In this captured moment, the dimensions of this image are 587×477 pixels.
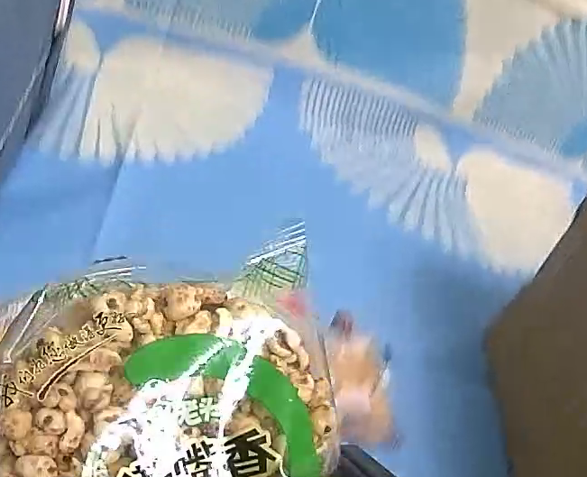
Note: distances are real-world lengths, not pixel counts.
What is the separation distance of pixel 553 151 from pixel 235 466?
55.7 centimetres

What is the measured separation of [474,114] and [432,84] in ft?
0.159

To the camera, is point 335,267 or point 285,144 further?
point 285,144

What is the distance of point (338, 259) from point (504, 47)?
260mm

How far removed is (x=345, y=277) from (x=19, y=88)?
0.226 metres

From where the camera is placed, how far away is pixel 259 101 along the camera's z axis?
1.694 feet

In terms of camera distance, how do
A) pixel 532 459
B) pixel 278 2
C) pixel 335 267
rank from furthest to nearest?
pixel 278 2, pixel 335 267, pixel 532 459

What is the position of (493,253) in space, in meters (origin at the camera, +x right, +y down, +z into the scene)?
(0.151, 0.009, 0.490)

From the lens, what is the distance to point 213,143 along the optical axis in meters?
0.469

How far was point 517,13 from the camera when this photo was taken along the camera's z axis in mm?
524

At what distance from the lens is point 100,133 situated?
1.426 ft

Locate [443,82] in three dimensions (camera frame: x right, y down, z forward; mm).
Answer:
(128, -130, 544)

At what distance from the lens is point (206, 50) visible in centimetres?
51.0

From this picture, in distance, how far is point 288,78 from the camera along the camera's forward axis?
52.7cm

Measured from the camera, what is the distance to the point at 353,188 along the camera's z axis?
0.488m

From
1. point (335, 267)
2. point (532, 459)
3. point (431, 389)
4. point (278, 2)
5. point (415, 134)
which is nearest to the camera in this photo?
point (532, 459)

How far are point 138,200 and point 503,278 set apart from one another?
0.262m

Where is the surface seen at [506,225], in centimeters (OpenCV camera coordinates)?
(17.2, -1.2, 52.4)

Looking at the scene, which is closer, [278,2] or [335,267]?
[335,267]

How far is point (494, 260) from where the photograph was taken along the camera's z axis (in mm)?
483

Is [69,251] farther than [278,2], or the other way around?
[278,2]

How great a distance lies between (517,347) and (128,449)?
0.311 metres

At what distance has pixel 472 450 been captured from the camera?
1.124ft
